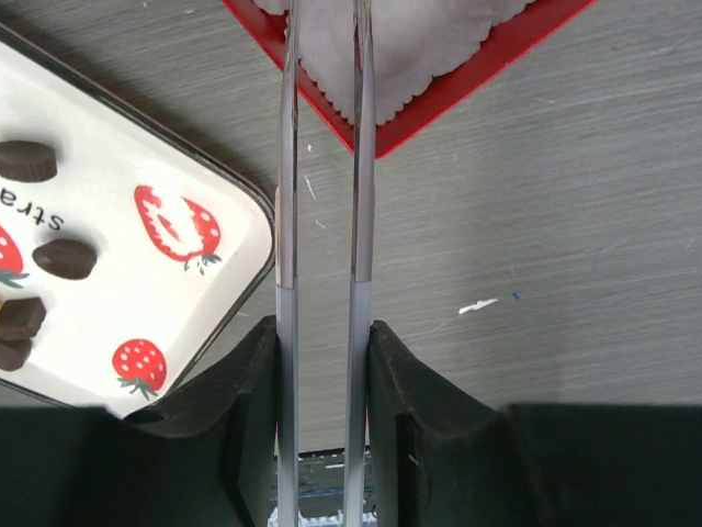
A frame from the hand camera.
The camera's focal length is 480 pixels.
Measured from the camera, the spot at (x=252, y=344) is 117 mm away.
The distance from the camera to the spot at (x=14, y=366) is 339 mm.
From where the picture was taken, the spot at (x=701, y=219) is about 309 mm away.
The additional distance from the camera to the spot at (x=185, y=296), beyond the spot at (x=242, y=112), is 69 mm.
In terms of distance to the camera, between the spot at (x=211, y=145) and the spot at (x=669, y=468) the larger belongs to the spot at (x=211, y=145).
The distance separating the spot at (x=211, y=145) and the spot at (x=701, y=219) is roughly 309 mm.
